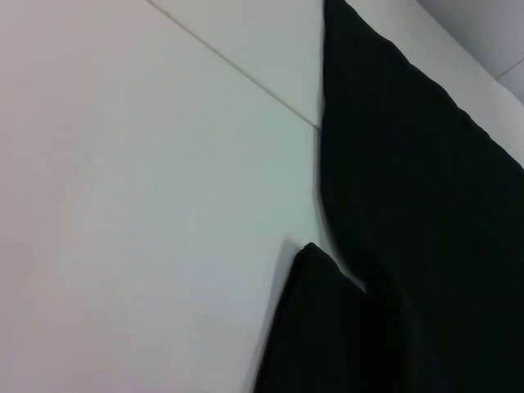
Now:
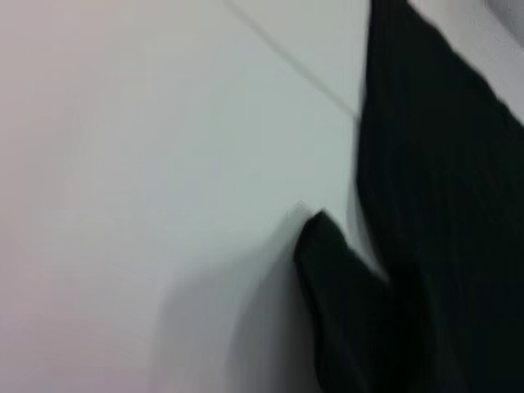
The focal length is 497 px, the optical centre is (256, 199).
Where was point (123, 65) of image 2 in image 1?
[58, 75]
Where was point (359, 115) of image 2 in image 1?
[319, 125]
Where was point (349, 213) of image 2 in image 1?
[316, 224]
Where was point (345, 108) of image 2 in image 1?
[307, 119]
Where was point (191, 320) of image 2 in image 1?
[143, 347]
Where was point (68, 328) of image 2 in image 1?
out of view
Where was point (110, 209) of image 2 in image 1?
[42, 227]
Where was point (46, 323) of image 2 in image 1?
out of view
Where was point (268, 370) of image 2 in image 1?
out of view
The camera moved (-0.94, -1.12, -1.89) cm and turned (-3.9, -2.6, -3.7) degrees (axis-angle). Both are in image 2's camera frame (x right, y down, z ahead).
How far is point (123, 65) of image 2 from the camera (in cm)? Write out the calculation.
Match in image 1: (58, 75)
Lens distortion: small
Corrected for the turn = (58, 75) rotated by (3.9, 2.6, 3.7) degrees = (89, 29)
Parallax in y = 29 - 65 = -36 px
Pixels from centre = 29 - 199 = -170 px
Depth = (focal length * move down - pixels from centre * move ahead) / parallax = (497 * (-1.12) - (-170) * (-1.89)) / (-36) = (-556.64 - 321.3) / (-36) = -877.94 / (-36) = 24.4 cm
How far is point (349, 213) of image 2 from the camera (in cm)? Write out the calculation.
Match in image 1: (316, 224)
Lens distortion: small
Corrected for the turn = (316, 224) rotated by (3.9, 2.6, 3.7) degrees = (338, 195)
Parallax in y = 195 - 213 = -18 px
Pixels from centre = 195 - 199 = -4 px
Depth = (focal length * move down - pixels from centre * move ahead) / parallax = (497 * (-1.12) - (-4) * (-1.89)) / (-18) = (-556.64 - 7.56) / (-18) = -564.2 / (-18) = 31.3 cm
